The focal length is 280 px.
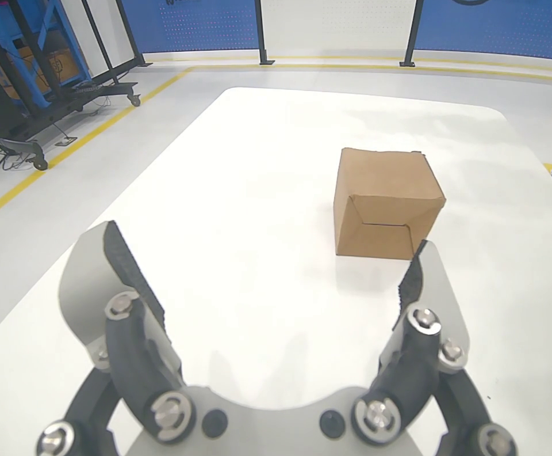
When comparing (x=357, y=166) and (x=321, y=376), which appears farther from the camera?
(x=357, y=166)

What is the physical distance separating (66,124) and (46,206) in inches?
45.69

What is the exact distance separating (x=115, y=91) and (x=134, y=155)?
983 mm

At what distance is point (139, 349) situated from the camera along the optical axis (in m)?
0.069

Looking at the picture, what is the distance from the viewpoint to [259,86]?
2452 millimetres

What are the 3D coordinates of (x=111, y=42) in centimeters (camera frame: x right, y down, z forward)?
(-173.9, -195.7, 280.6)

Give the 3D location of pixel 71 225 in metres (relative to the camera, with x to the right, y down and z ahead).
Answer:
(-0.953, -0.010, 1.255)

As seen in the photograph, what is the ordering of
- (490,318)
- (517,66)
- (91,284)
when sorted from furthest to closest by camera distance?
(517,66)
(490,318)
(91,284)

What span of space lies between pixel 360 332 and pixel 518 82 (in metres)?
3.117

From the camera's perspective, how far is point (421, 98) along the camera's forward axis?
204.9 cm

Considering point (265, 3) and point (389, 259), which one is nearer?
point (389, 259)

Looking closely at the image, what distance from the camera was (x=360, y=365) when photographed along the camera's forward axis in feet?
0.681

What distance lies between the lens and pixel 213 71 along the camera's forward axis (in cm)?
286.9

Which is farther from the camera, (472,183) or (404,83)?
(404,83)

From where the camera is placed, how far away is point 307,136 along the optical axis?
1.549 ft

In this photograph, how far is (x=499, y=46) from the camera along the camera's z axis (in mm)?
2355

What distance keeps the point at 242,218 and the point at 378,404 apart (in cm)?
28.5

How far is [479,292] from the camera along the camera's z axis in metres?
0.250

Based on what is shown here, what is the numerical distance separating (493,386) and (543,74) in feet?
11.495

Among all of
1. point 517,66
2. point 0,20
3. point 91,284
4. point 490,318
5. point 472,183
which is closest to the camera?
point 91,284

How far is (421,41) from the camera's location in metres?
2.480

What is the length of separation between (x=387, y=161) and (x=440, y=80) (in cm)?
272.4

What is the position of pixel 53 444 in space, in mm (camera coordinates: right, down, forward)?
(-50, 48, 56)
